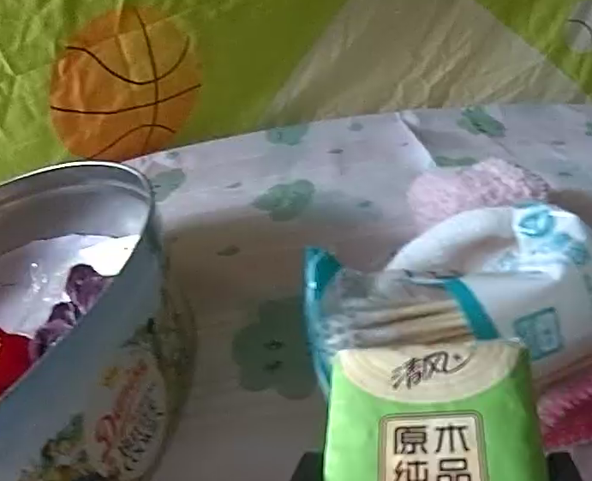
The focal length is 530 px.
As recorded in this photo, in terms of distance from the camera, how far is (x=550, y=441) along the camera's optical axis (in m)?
0.148

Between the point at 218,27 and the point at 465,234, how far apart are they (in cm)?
33.8

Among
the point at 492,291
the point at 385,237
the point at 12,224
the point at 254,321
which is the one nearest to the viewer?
the point at 492,291

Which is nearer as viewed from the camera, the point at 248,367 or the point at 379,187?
the point at 248,367

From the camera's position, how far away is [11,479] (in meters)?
0.125

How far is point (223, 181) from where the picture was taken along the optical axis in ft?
1.374

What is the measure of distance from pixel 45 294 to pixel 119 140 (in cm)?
22.8

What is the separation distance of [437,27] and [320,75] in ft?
0.394

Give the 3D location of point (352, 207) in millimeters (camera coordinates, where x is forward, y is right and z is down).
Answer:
(336, 36, -21)

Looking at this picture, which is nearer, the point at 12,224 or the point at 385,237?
the point at 385,237

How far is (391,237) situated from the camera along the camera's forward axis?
29.3 centimetres

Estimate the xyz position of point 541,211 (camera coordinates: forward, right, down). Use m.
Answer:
(0.160, 0.080, -0.012)

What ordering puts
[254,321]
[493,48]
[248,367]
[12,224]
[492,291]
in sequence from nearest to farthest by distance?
[492,291] → [248,367] → [254,321] → [12,224] → [493,48]

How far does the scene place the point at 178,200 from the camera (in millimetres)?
400

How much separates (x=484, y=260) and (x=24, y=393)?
0.517ft

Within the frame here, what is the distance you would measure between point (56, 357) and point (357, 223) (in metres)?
0.211

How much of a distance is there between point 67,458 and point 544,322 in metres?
0.152

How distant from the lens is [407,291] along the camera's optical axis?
0.504ft

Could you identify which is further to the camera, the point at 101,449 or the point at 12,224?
the point at 12,224

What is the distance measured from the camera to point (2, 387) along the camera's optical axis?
212 millimetres

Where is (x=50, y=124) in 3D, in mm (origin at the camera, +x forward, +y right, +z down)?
(456, -238, -116)

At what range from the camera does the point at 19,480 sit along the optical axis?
4.99 inches

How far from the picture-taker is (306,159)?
0.432 metres
